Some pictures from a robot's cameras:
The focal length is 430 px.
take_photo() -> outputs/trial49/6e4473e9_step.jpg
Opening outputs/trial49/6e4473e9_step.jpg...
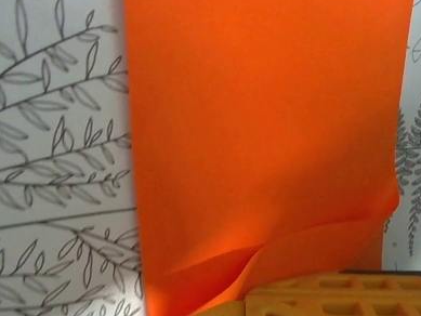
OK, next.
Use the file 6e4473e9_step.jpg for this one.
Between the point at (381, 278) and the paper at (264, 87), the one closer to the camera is the paper at (264, 87).
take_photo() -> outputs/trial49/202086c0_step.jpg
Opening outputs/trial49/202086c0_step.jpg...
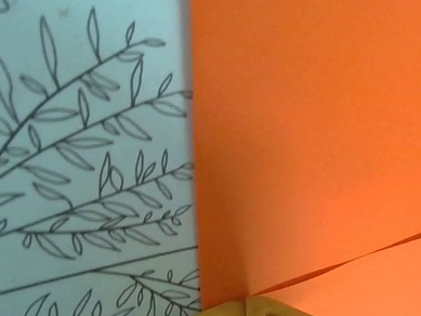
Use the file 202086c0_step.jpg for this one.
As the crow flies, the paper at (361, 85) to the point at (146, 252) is 5.4 cm.
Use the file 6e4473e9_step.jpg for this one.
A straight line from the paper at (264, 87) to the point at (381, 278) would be 7.4 cm long.
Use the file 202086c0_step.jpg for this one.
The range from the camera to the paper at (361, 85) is 8.7 cm.
